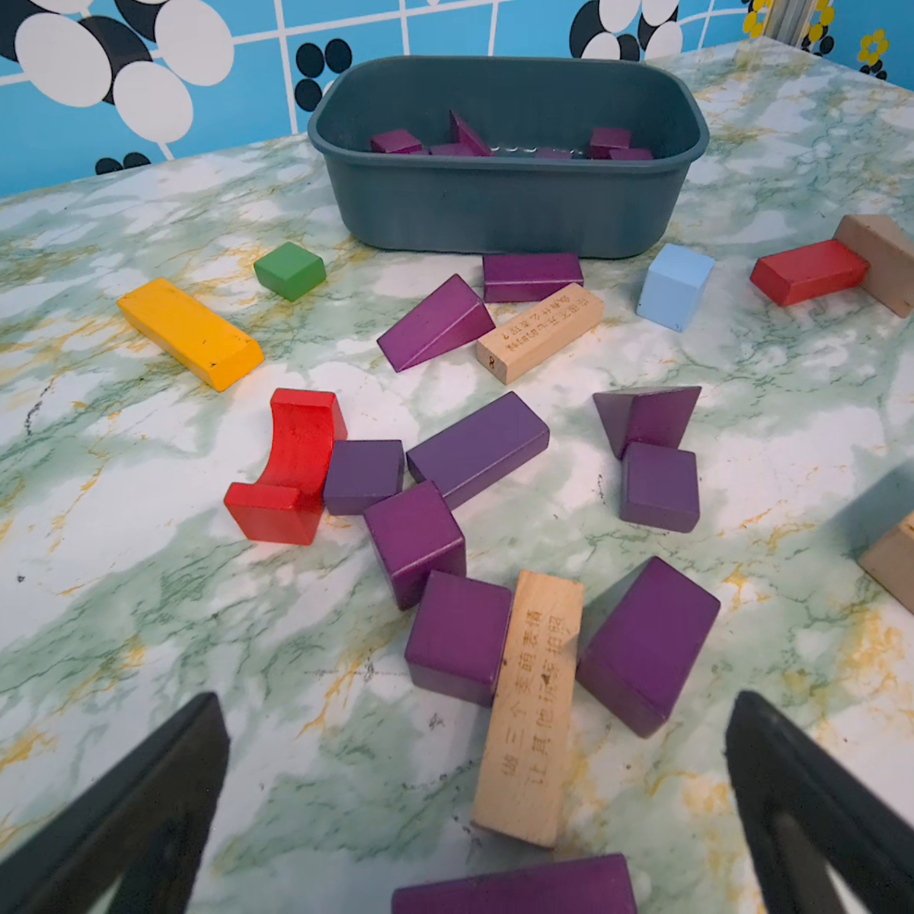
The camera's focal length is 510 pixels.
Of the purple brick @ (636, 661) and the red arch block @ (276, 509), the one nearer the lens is the purple brick.
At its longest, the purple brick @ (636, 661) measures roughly 5.5cm.
